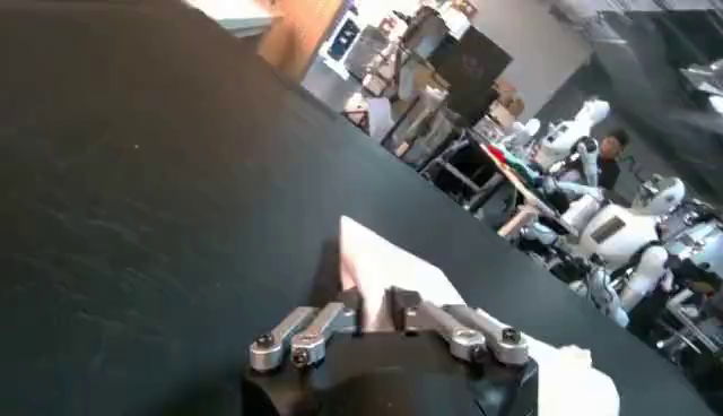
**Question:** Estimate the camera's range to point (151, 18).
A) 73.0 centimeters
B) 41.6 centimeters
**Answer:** B) 41.6 centimeters

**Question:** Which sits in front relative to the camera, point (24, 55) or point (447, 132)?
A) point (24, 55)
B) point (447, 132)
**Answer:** A) point (24, 55)

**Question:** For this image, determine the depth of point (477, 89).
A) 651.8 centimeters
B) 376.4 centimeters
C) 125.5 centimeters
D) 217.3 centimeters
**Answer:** D) 217.3 centimeters

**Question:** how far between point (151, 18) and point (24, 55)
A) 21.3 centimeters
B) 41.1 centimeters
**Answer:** A) 21.3 centimeters

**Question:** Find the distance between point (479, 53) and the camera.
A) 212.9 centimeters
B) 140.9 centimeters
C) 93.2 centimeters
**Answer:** A) 212.9 centimeters

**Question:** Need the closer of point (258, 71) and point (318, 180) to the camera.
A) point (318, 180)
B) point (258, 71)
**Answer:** A) point (318, 180)

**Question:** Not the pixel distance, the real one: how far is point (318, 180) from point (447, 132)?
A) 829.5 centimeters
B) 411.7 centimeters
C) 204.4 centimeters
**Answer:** C) 204.4 centimeters

